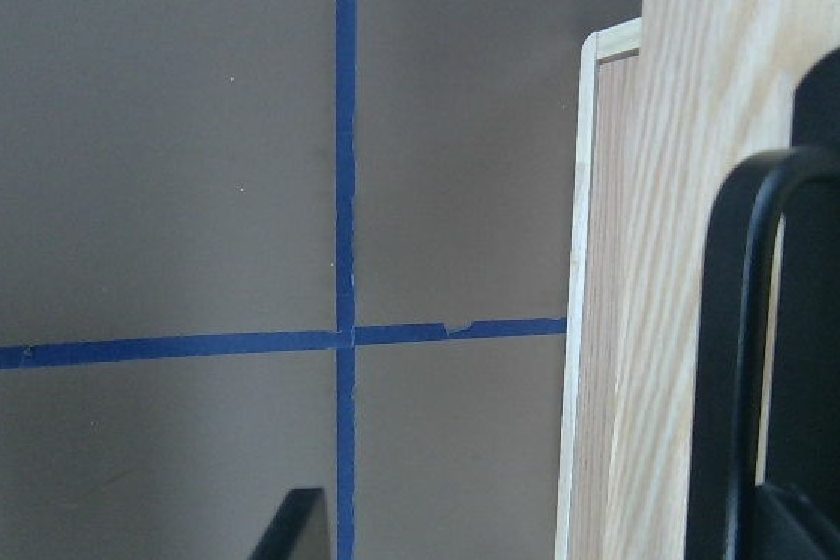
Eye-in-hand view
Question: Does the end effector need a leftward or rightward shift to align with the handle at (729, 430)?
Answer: Right.

